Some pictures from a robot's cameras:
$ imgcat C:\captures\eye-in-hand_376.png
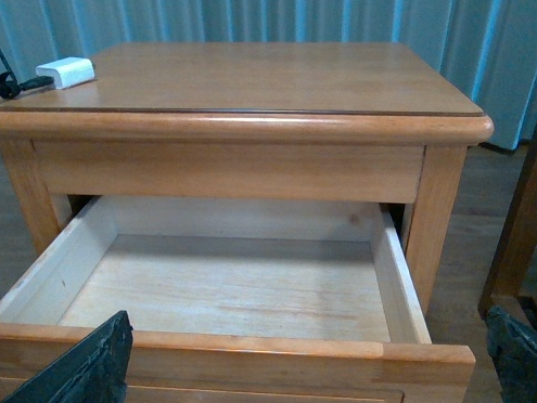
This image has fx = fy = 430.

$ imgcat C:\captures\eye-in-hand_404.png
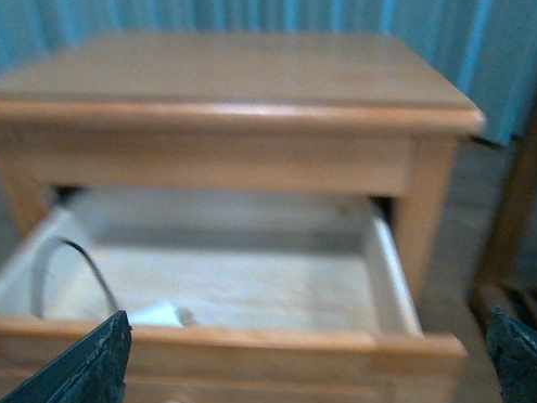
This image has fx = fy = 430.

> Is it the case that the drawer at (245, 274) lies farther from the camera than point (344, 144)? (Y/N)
Y
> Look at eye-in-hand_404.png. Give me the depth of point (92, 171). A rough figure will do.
approximately 43cm
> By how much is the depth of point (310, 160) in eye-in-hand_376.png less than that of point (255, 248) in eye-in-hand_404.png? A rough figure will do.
12cm
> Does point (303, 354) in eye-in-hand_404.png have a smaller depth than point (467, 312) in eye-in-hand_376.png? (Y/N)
Y
